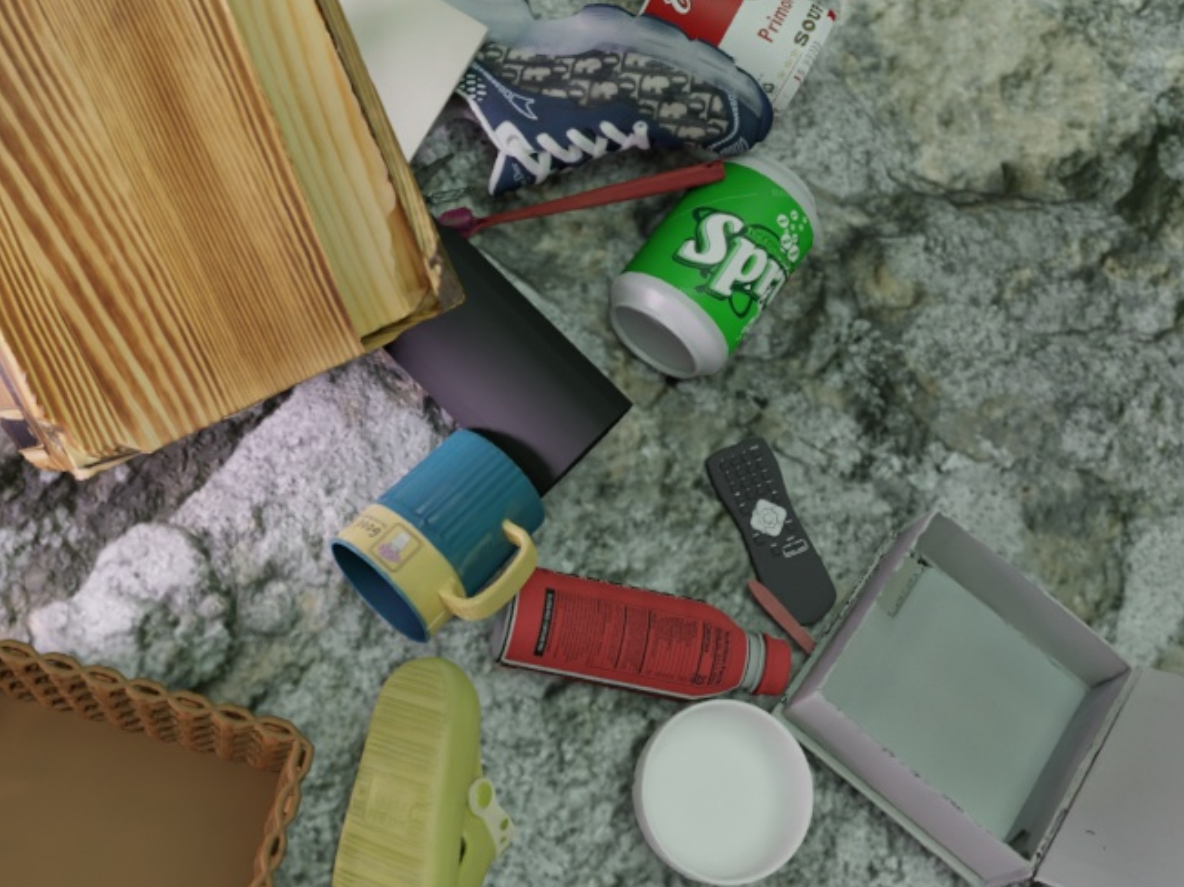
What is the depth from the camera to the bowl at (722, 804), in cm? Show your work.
Opposite edges: (722, 699), (722, 886)
Real size parallel to the image plane ≈ 11.1 cm
Size in pixels = 886 - 699 = 187 px
Focal length ≈ 1670 px
Depth = focal length * real size / size in pixels = 1670 * 11.1 / 187 = 99.1 cm
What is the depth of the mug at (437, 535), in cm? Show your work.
Opposite edges: (372, 608), (526, 475)
Real size parallel to the image plane ≈ 12.1 cm
Size in pixels = sqrt((526 - 372)^2 + (608 - 475)^2) = 203 px
Depth = focal length * real size / size in pixels = 1670 * 12.1 / 203 = 99.5 cm
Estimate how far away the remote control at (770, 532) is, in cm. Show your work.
Opposite edges: (729, 445), (815, 625)
Real size parallel to the image plane ≈ 12.8 cm
Size in pixels = sqrt((815 - 729)^2 + (625 - 445)^2) = 199 px
Depth = focal length * real size / size in pixels = 1670 * 12.8 / 199 = 107.4 cm
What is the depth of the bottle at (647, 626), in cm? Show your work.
Opposite edges: (506, 613), (792, 669)
Real size parallel to the image plane ≈ 17.6 cm
Size in pixels = sqrt((792 - 506)^2 + (669 - 613)^2) = 291 px
Depth = focal length * real size / size in pixels = 1670 * 17.6 / 291 = 101.0 cm
